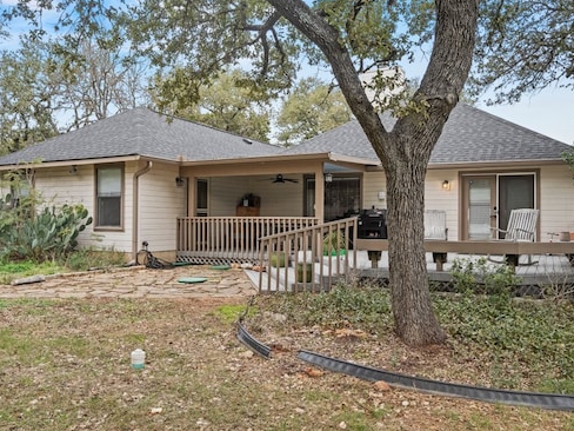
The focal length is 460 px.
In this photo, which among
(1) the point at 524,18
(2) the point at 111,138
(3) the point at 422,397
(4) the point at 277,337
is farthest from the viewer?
(2) the point at 111,138

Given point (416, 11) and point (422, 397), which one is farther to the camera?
point (416, 11)

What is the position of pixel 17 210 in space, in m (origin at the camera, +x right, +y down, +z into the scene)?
(-6.38, -0.13, 11.11)

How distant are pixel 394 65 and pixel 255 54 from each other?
2.41 metres

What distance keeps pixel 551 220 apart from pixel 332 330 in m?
7.54

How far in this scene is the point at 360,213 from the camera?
1121 centimetres

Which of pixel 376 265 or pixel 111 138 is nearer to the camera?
pixel 376 265

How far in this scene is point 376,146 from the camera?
174 inches

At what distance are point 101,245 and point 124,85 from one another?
47.0ft

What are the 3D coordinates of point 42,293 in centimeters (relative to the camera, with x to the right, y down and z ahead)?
(-394, 126, 760)

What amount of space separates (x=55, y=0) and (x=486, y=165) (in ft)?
28.9

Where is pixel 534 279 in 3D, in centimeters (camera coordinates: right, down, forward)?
(353, 91, 654)

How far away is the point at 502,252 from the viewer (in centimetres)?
655

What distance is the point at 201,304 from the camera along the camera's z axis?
21.9 feet

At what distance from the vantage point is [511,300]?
19.2 ft

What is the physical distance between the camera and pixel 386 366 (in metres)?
3.92

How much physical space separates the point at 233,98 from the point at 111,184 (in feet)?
57.4

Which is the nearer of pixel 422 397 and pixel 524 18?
pixel 422 397

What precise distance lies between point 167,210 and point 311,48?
6209mm

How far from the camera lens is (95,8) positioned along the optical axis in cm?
577

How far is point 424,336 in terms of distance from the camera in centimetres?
435

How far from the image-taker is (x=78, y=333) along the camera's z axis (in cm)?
518

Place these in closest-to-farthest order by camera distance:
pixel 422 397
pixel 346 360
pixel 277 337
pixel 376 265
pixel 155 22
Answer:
pixel 422 397 < pixel 346 360 < pixel 277 337 < pixel 155 22 < pixel 376 265
